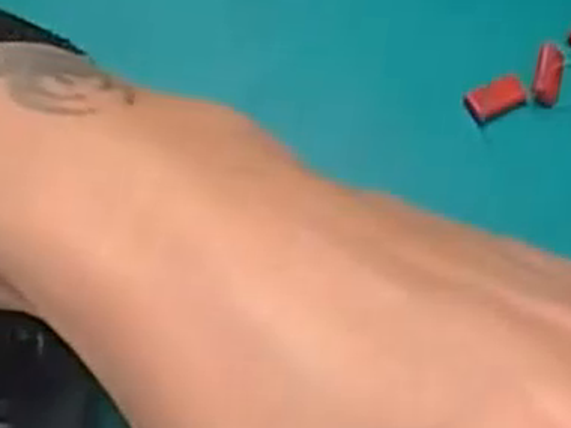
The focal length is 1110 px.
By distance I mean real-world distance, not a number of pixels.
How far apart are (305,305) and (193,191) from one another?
0.090ft

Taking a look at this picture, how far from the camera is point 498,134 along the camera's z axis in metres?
0.303

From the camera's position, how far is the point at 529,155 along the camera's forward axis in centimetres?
30.0

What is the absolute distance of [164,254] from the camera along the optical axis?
17.8 cm

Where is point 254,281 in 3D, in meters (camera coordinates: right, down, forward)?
(-0.005, 0.011, 0.178)

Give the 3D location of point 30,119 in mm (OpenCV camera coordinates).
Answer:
(-44, -16, 199)

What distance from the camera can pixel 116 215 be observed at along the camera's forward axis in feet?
0.602

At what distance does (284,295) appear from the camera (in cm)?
17.8

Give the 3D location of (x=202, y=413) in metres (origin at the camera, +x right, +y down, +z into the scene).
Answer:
(-0.013, 0.032, 0.180)

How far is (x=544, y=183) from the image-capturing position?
0.298m

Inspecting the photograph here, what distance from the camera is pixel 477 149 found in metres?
0.303

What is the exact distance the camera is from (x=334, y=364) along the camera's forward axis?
0.578 feet

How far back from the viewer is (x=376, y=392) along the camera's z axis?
175 mm
